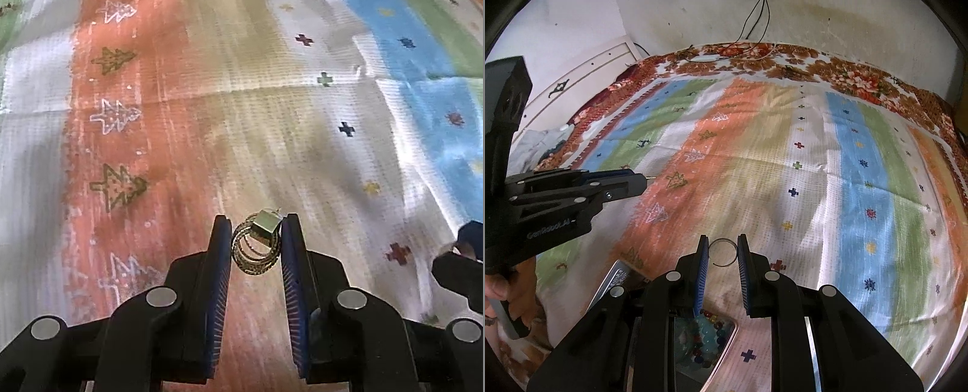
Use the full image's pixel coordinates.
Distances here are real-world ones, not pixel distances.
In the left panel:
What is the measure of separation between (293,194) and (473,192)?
18.3 cm

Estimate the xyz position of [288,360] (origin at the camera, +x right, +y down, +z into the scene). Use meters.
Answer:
(0.029, 0.107, 0.225)

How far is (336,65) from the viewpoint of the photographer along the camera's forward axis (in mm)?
351

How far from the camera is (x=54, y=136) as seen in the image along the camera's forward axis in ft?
0.89

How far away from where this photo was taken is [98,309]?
0.22 m

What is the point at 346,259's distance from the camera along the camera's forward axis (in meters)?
0.26

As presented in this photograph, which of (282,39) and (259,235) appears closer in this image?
(259,235)

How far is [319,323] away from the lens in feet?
0.26

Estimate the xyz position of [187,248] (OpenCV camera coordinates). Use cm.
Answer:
(-3.6, 3.6, 25.2)

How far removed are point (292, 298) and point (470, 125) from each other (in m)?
0.36

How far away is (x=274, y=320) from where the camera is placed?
0.24 metres

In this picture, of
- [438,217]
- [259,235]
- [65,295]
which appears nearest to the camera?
[259,235]

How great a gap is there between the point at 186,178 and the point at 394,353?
227 millimetres

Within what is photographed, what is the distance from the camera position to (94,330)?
7.7 centimetres

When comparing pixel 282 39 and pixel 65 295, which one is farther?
pixel 282 39

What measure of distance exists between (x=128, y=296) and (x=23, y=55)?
0.819 ft

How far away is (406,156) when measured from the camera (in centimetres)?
31.4
